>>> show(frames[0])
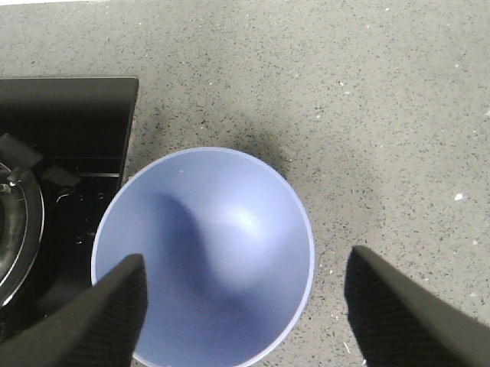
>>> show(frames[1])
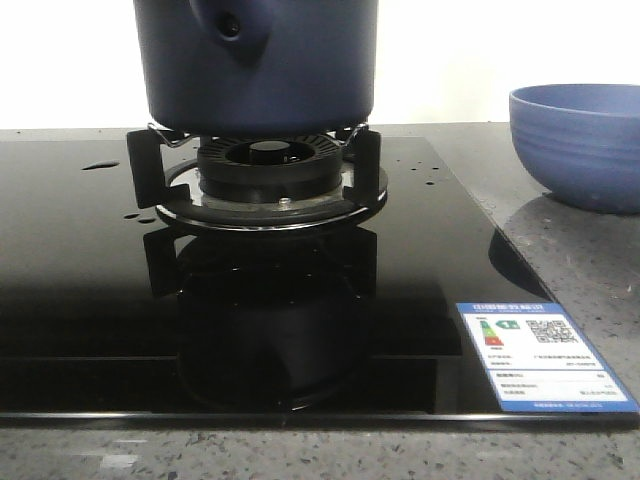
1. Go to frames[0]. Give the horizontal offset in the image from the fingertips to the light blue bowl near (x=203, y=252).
left by 0.035 metres
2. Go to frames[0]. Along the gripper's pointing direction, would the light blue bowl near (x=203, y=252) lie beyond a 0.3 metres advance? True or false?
false
